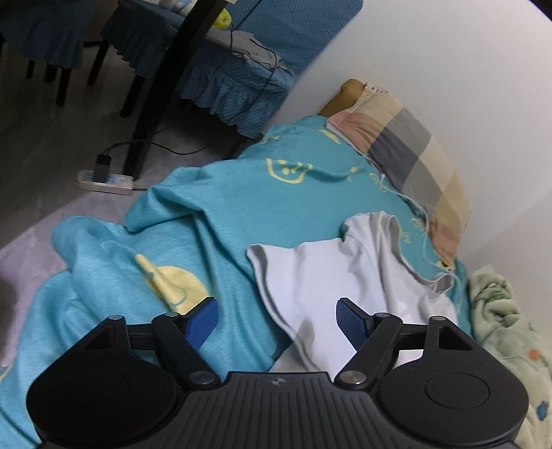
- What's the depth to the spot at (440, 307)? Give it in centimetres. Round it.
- about 40 cm
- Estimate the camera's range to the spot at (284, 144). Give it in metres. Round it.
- about 0.47 m
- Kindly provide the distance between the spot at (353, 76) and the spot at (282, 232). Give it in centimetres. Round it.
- about 101 cm
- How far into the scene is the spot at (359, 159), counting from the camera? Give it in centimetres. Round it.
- about 69 cm
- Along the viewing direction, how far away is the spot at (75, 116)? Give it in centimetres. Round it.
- about 64 cm
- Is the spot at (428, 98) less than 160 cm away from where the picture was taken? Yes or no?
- yes
